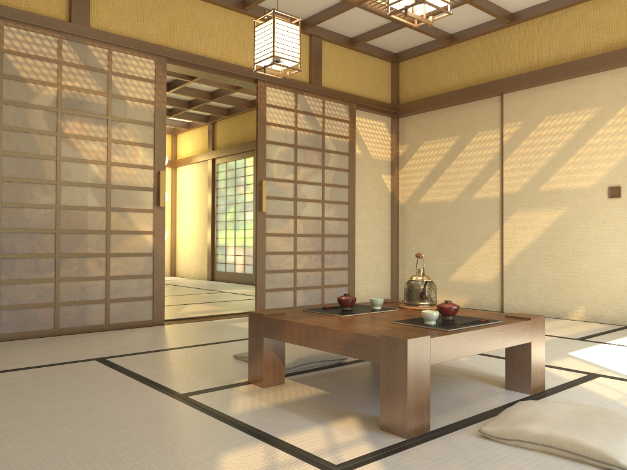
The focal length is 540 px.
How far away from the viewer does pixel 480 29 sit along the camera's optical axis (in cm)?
568

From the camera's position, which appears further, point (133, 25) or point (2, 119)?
point (133, 25)

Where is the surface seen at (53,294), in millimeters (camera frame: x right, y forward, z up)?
(-1918, 4008, -441)

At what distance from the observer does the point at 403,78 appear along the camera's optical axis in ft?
21.5

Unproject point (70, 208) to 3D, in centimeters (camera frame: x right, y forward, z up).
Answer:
(-183, 408, 20)

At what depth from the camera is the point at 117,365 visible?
3.04 metres

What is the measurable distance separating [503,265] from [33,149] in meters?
4.37

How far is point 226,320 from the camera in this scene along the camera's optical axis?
4.81 metres

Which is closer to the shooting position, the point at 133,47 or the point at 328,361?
the point at 328,361

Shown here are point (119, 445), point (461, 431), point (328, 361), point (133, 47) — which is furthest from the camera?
point (133, 47)

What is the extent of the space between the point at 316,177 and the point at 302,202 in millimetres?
328

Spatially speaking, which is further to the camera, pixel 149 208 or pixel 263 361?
pixel 149 208

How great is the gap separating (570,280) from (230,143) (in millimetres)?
6262

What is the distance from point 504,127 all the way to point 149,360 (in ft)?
13.7

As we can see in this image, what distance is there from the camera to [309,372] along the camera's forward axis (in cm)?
288

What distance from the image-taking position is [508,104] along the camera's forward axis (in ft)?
18.1

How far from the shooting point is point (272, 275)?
5.31 m

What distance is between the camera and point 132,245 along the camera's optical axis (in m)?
4.40

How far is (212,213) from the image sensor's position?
9925 mm

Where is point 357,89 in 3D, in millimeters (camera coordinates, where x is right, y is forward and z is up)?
(510, 6240, 1671)

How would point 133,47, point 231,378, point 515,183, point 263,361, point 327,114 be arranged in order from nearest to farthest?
point 263,361, point 231,378, point 133,47, point 515,183, point 327,114

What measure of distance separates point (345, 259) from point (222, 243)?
14.0 feet

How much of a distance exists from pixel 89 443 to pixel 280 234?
361 centimetres
